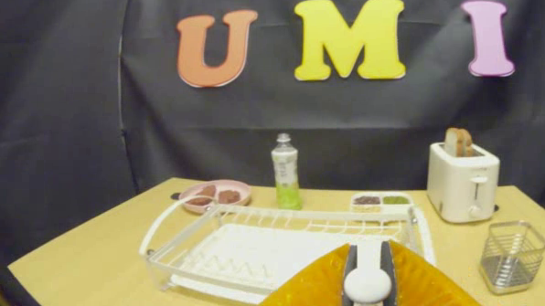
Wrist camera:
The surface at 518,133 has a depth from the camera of 71.3 cm.
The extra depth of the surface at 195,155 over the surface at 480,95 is 33.4 cm.
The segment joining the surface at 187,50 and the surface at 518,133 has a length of 121.4 cm.
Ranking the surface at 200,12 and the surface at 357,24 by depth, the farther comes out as the surface at 200,12.
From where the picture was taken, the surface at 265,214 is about 58.6 cm away.
